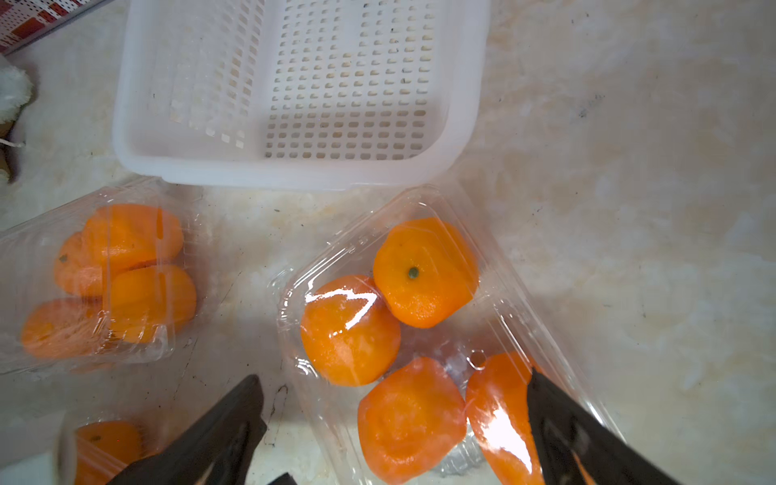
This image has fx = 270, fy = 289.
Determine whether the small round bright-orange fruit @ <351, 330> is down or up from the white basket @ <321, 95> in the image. Down
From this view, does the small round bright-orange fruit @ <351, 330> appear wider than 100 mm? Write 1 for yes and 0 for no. 0
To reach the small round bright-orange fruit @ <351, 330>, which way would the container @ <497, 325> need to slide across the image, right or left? Left
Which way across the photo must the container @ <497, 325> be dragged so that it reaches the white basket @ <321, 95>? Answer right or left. Left
